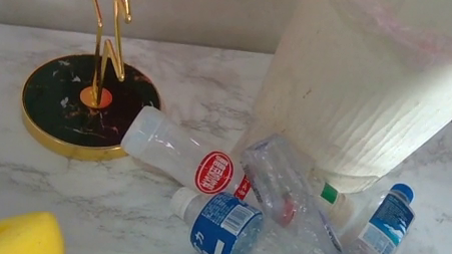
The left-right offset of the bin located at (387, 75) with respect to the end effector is 12 centimeters to the right.
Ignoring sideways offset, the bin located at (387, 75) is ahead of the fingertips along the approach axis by 28 centimeters.
